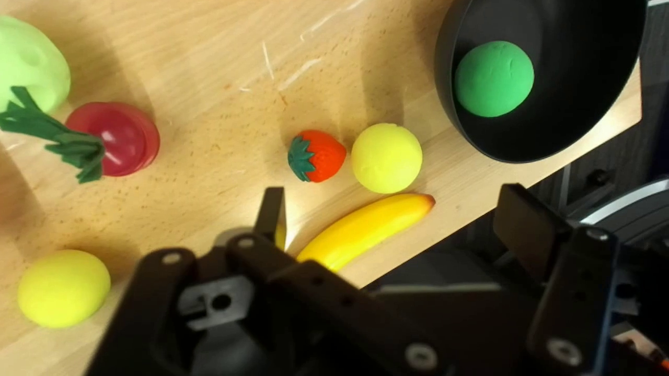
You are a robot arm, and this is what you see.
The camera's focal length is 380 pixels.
> Looking at the green ball at column 495, row 69 and the small red plastic strawberry at column 316, row 154, which would measure shorter in length if you took a ruler to it?
small red plastic strawberry
> Moving the small red plastic strawberry at column 316, row 154 toward the green ball at column 495, row 69: is that a move to the left or to the right in this view?
right
> The small red plastic strawberry at column 316, row 154 is the goal: which vertical direction on screen gets the green ball at column 495, row 69 there?
down
